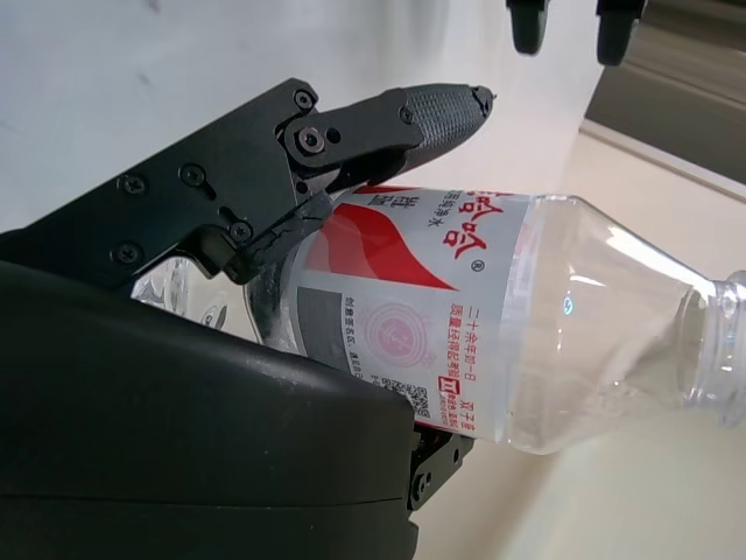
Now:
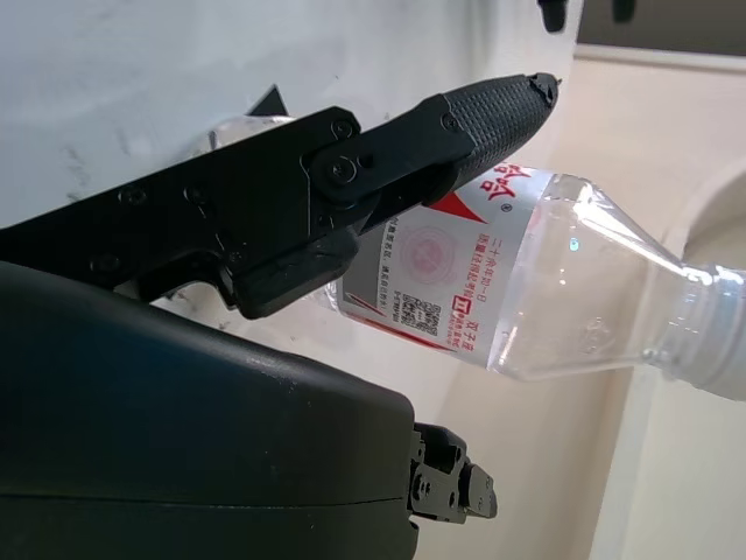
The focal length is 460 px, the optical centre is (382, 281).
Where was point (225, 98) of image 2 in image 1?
out of view
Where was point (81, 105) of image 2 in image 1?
out of view
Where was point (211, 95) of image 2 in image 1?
out of view
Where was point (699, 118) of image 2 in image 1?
[690, 229]
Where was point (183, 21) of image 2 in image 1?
out of view
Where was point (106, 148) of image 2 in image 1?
out of view
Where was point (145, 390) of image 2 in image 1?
on the gripper
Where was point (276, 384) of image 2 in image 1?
on the gripper
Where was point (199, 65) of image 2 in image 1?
out of view
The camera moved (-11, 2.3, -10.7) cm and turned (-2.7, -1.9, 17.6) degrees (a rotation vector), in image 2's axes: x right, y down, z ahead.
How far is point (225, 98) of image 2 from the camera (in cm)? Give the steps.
In image 1: out of view, so can't triangulate
Depth ≈ 15.8 cm
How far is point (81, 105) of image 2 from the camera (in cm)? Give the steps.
In image 1: out of view, so can't triangulate
Depth ≈ 11.4 cm
